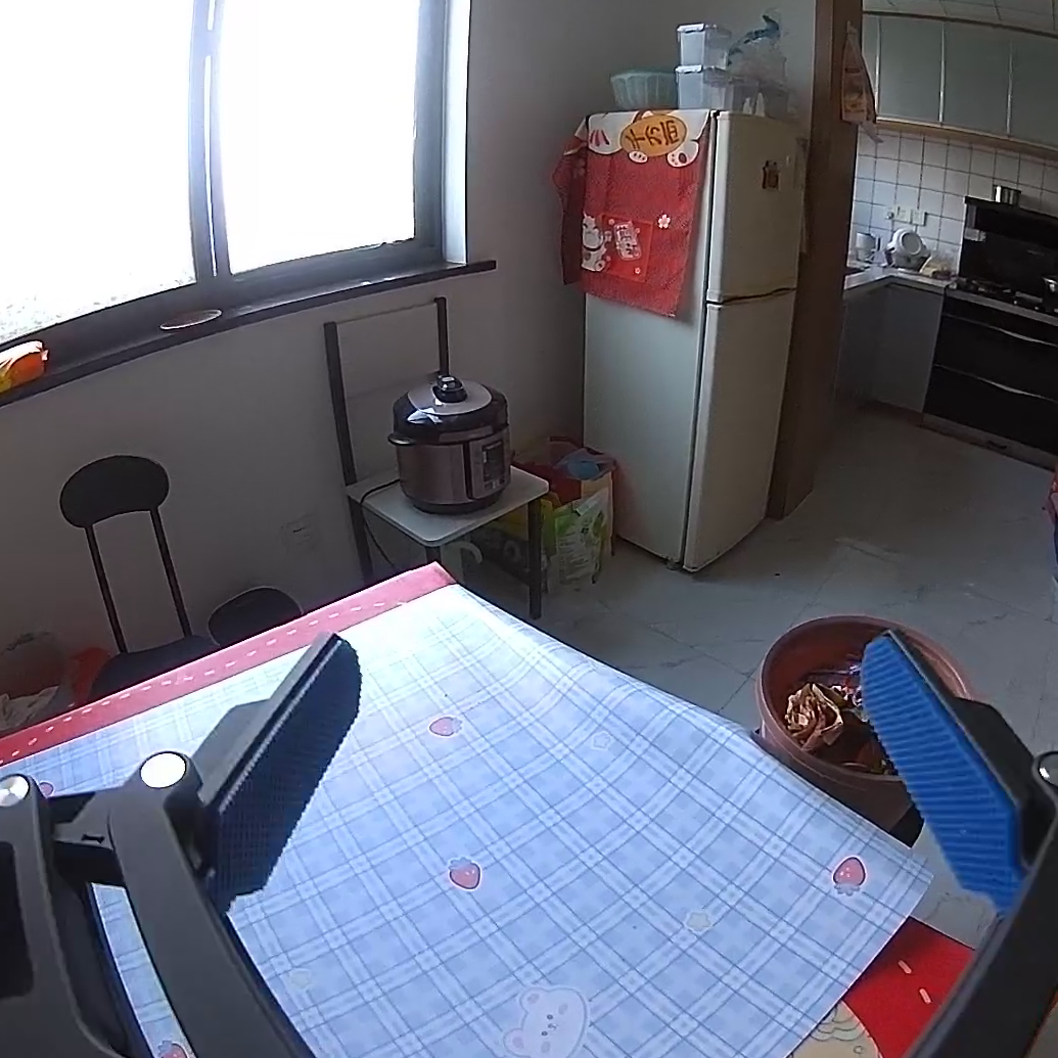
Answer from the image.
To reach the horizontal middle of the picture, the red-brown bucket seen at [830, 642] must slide left.
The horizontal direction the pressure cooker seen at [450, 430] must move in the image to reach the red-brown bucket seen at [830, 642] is right.
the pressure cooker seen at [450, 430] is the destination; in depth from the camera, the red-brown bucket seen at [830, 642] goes farther
